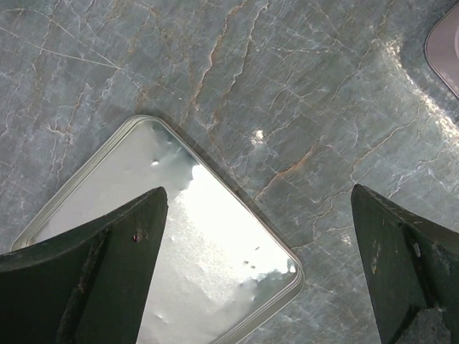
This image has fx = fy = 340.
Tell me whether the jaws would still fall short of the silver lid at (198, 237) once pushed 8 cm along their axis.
Nope.

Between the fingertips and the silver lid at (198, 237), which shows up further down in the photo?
The silver lid at (198, 237).

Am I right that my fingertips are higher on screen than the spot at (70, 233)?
Yep.

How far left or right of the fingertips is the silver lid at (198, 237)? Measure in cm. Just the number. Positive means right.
-4.9

